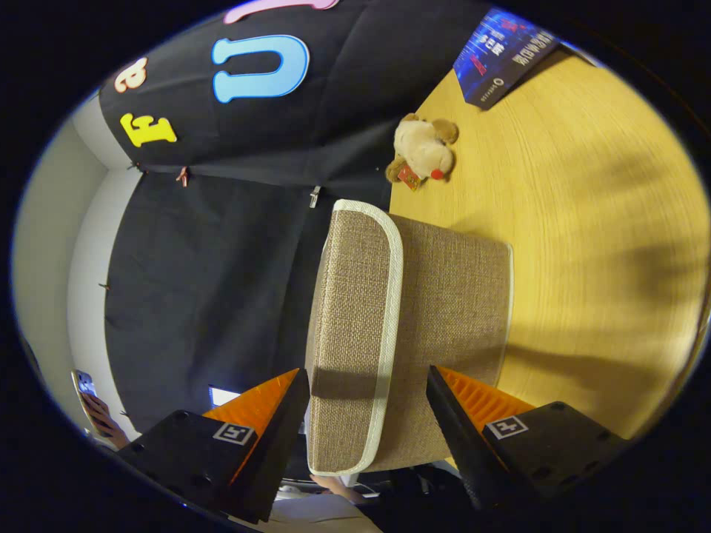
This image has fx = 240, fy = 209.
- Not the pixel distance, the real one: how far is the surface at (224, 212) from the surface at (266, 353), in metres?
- Roughly 0.751 m.
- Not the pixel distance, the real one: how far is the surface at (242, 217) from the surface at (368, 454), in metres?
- Roughly 1.105 m.
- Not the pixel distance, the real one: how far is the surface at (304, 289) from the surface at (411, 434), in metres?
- Roughly 0.864 m.
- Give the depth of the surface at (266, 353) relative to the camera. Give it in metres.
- The camera is 0.906 m from the surface at (266, 353).
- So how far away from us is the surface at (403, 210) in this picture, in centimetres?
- The depth is 56.0 cm.
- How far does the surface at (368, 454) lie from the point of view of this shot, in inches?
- Roughly 5.4 in from the viewpoint.
